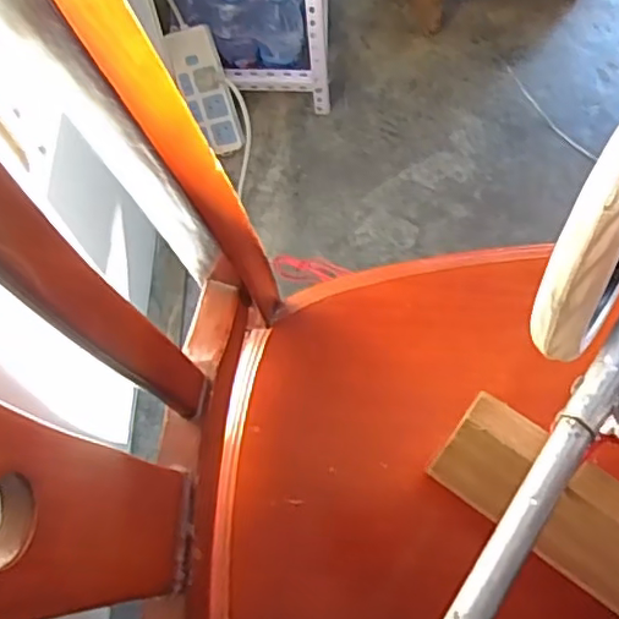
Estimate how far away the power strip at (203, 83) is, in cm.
105.7
